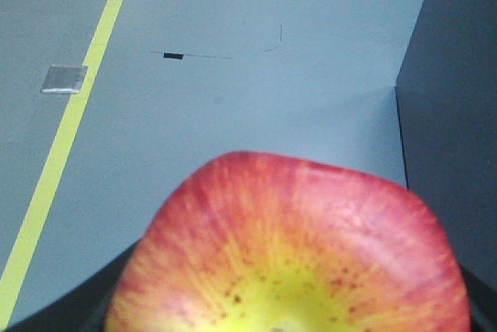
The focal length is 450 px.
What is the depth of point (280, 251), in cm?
8.5
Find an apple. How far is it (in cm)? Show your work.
Position in the image: (297, 274)
Edge pixels: (124, 271), (459, 271)
Size in the image = 459 − 124 = 335 px
Physical size ≈ 6.6 cm
Depth = focal length × physical size / size in the image = 450 × 6.6 / 335 = 8.9 cm
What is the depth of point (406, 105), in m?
1.286
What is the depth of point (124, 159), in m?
1.264
